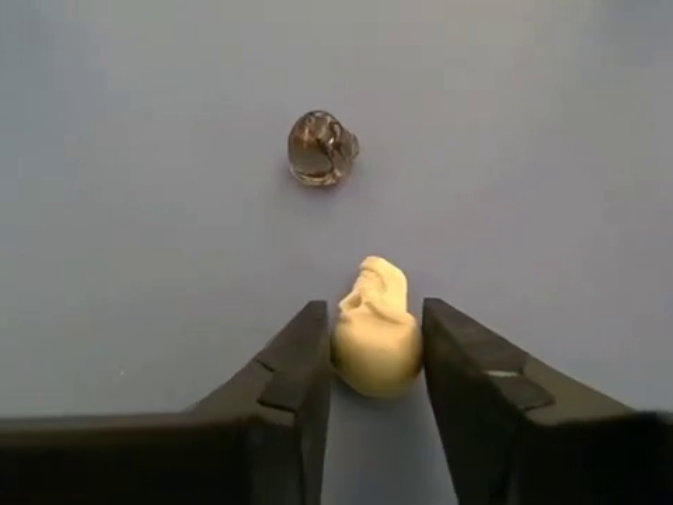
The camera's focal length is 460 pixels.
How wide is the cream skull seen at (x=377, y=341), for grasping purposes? 18mm.
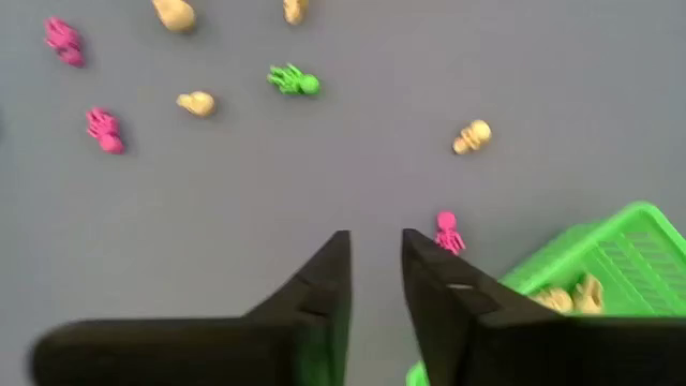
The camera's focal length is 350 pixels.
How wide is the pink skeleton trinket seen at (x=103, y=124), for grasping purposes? 17mm.
